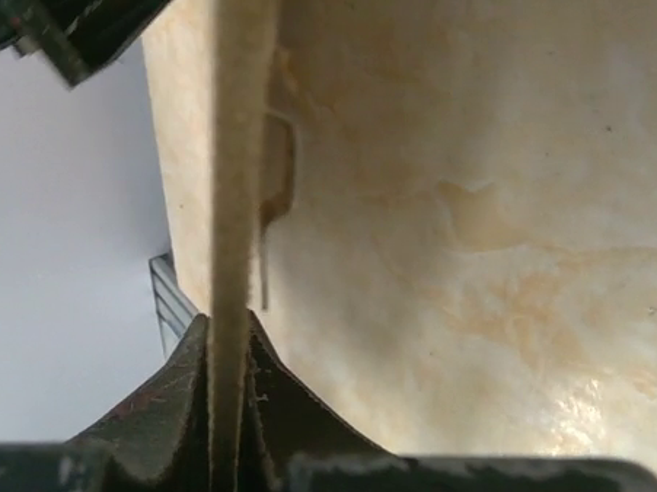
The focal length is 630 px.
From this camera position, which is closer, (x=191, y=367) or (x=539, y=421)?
(x=191, y=367)

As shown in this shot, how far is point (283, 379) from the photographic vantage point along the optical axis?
99 mm

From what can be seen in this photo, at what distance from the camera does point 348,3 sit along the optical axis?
260mm

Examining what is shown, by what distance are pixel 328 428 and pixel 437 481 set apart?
49 mm

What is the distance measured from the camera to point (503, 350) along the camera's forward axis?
262mm

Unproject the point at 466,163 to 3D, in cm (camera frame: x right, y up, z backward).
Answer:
(5.0, 3.0, -24.0)

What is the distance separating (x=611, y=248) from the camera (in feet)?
0.68

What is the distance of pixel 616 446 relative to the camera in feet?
0.76

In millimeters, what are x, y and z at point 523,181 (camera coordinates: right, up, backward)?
(65, 22, -224)

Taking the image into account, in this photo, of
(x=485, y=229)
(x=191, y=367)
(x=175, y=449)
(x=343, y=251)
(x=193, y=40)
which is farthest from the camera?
(x=193, y=40)

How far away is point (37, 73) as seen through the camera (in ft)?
1.57

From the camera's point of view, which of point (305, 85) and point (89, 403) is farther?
point (89, 403)

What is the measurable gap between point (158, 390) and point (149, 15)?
194mm

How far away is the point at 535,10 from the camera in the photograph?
0.645ft

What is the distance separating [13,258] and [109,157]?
128mm

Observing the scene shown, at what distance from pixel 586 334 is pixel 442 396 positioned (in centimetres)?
9.6

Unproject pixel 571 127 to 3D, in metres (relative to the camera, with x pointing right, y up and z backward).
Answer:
(0.073, 0.036, -0.202)

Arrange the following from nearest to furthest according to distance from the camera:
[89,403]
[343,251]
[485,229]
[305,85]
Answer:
[485,229] → [305,85] → [343,251] → [89,403]

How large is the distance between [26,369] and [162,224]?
0.659ft

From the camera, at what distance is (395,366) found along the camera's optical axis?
0.33m

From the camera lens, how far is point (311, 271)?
1.199 feet

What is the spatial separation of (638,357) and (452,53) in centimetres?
11.7

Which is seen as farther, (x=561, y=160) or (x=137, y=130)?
(x=137, y=130)
